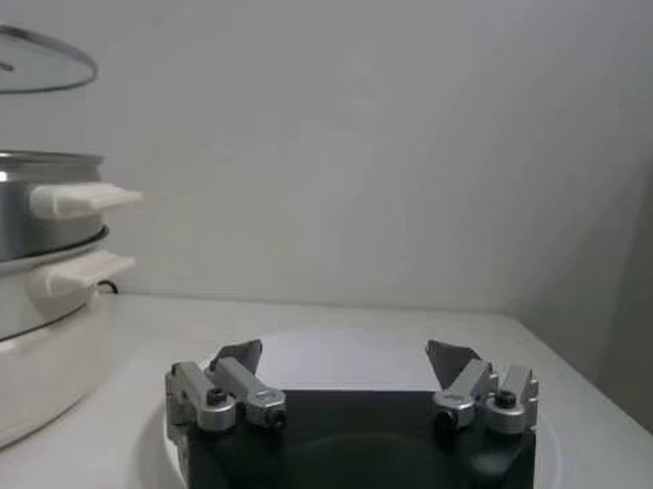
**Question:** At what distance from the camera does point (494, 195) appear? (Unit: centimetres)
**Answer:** around 66.3 centimetres

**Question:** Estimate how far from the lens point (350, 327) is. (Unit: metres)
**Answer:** around 0.608 metres

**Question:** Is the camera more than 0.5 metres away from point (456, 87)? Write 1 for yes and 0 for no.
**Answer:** 1

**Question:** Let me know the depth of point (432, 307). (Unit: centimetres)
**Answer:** around 70.0 centimetres

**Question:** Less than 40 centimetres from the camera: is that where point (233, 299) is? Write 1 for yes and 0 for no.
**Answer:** 0

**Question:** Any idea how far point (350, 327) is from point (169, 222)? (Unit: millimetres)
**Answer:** around 322 millimetres

